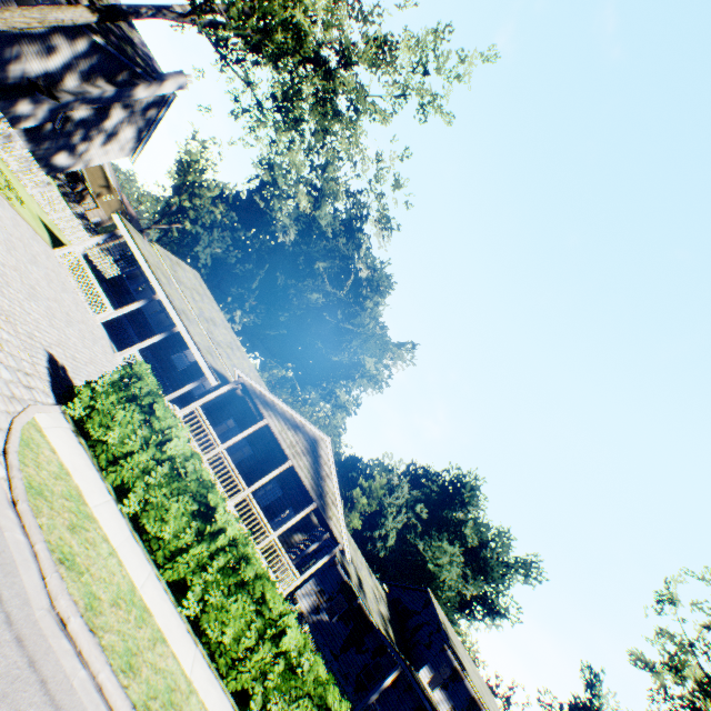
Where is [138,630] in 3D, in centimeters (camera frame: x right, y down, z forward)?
(-336, 425, 550)

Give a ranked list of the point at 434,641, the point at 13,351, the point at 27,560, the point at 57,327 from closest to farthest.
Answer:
the point at 27,560
the point at 13,351
the point at 57,327
the point at 434,641

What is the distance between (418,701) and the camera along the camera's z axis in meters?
24.8

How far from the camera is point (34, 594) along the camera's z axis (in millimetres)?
4102

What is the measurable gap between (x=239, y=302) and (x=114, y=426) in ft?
146

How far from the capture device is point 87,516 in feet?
19.6

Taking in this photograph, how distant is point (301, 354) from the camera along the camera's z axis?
5862cm

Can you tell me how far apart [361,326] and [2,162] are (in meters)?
39.0

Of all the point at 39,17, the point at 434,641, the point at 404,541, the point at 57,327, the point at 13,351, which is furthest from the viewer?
the point at 404,541

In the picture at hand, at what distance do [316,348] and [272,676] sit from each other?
49371 millimetres

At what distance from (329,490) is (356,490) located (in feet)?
80.4

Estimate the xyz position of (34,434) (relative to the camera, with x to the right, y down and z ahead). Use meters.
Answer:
(-5.28, 1.31, 5.85)

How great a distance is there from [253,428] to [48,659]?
14.6 meters

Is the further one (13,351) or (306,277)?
(306,277)

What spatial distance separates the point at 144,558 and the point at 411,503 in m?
44.8

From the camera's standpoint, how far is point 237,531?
830 centimetres

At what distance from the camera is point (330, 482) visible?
18844 millimetres

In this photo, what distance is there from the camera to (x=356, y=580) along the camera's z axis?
2494cm

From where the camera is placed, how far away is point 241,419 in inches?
857

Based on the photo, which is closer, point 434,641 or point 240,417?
point 240,417

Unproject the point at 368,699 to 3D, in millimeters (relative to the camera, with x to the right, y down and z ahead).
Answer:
(697, 18769, 19406)

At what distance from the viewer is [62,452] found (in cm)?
642
